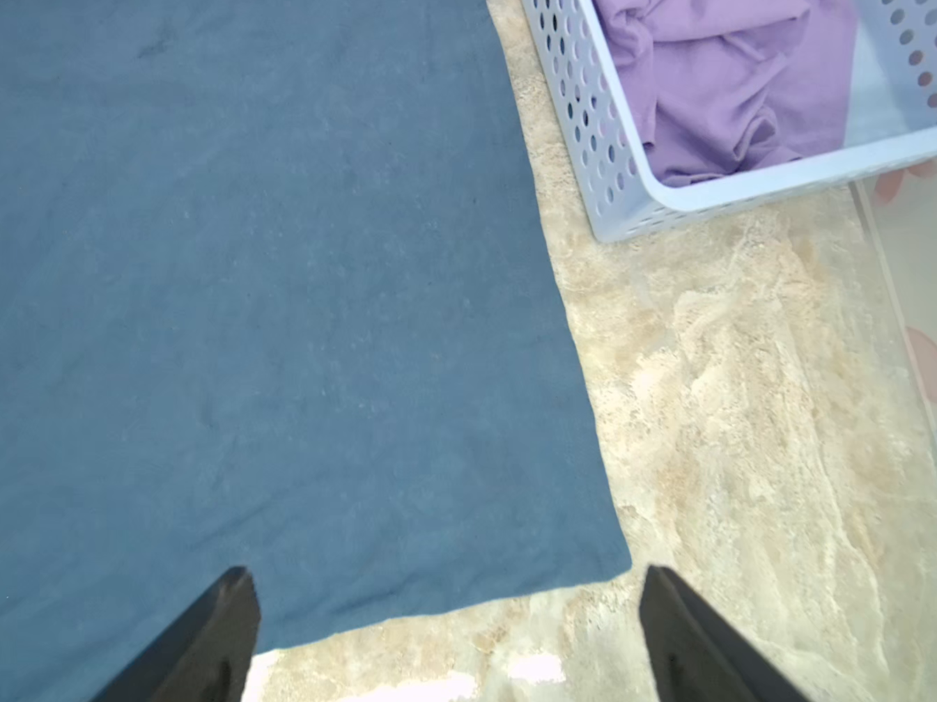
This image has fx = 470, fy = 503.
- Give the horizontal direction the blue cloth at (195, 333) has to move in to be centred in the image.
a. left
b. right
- b.
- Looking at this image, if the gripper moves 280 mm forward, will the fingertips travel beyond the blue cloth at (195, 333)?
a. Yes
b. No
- a.
